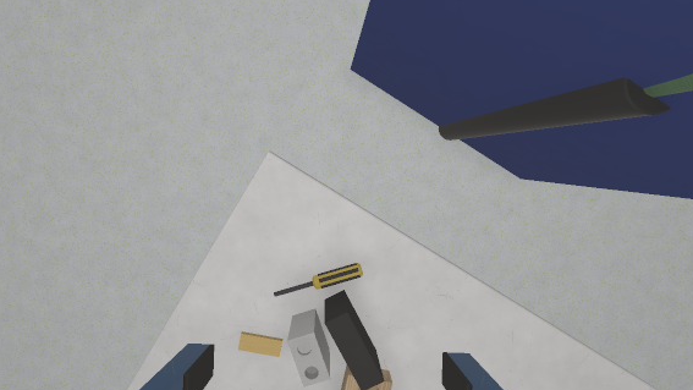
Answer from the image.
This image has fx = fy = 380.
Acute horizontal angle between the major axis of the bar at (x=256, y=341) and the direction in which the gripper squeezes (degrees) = 9
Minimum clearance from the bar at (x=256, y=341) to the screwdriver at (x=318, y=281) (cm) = 6.9
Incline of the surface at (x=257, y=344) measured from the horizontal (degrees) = 1
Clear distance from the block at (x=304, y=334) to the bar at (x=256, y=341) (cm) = 2.6
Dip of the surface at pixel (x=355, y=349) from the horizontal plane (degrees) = 0
